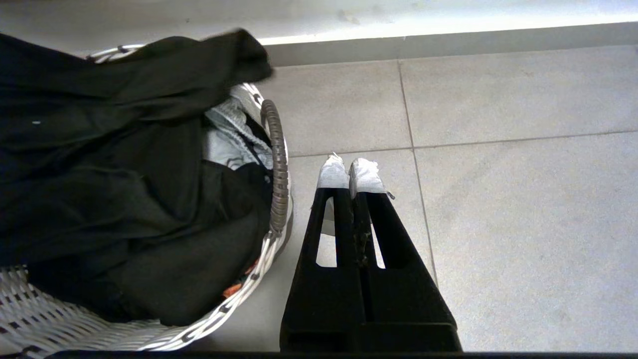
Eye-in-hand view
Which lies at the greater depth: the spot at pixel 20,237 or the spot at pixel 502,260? The spot at pixel 502,260
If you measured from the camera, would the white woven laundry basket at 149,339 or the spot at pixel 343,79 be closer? The white woven laundry basket at 149,339
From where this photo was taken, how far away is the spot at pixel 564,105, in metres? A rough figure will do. ~0.71 m
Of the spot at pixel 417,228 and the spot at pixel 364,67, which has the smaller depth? The spot at pixel 417,228
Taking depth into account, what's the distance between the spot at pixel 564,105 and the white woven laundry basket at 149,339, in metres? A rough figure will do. ~0.88 m
